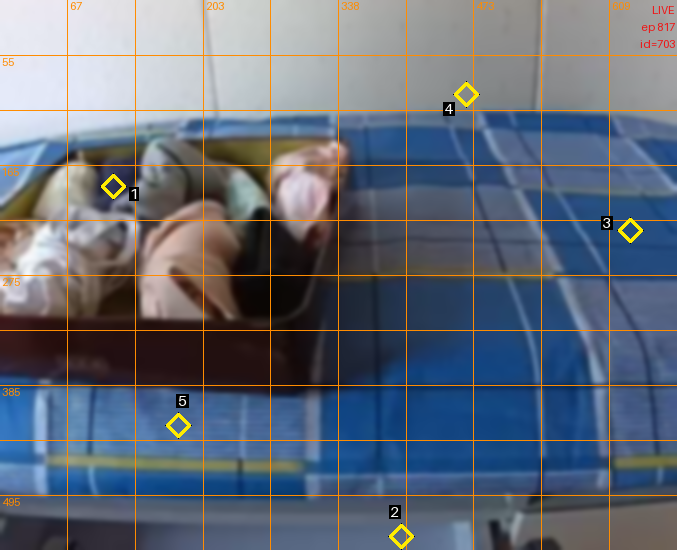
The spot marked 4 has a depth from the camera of 685 millimeters.
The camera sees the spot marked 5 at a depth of 344 millimeters.
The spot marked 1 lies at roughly 486 millimeters from the camera.
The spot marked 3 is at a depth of 474 millimeters.
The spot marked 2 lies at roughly 553 millimeters from the camera.
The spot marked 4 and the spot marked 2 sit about 465 millimeters from each other.
